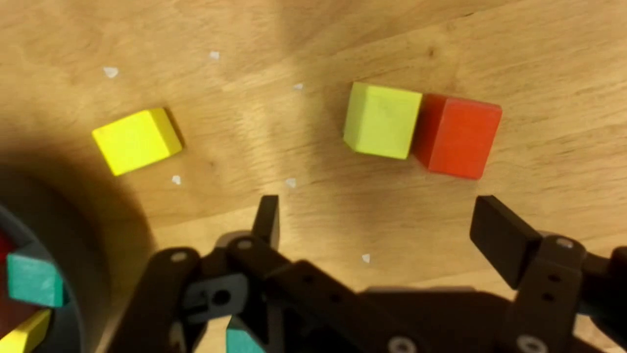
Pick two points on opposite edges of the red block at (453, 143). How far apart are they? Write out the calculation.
Physical size ≈ 3.6 cm
Opposite edges: (448, 173), (462, 99)
Apparent size = √((462 - 448)² + (173 - 99)²) = 75 px
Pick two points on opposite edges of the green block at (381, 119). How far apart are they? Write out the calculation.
Physical size ≈ 3.4 cm
Opposite edges: (375, 154), (387, 87)
Apparent size = √((387 - 375)² + (154 - 87)²) = 68 px
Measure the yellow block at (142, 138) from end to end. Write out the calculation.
Physical size ≈ 4.1 cm
Opposite edges: (103, 154), (172, 126)
Apparent size = √((172 - 103)² + (154 - 126)²) = 74 px
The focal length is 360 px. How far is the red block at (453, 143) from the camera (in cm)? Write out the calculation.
Distance = focal length × physical size / apparent size = 360 × 3.6 / 75 = 17.3 cm
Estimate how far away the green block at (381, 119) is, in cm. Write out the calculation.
Distance = focal length × physical size / apparent size = 360 × 3.4 / 68 = 18.0 cm
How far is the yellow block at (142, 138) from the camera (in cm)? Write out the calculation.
Distance = focal length × physical size / apparent size = 360 × 4.1 / 74 = 19.9 cm
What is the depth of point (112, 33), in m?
0.209
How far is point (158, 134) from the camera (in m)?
0.203
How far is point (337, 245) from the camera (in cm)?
23.8
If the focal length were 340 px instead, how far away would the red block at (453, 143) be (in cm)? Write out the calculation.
Distance = focal length × physical size / apparent size = 340 × 3.6 / 75 = 16.3 cm
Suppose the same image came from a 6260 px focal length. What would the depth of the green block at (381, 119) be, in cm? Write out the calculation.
Distance = focal length × physical size / apparent size = 6260 × 3.4 / 68 = 313.0 cm
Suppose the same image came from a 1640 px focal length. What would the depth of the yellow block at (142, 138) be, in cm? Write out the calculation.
Distance = focal length × physical size / apparent size = 1640 × 4.1 / 74 = 90.9 cm
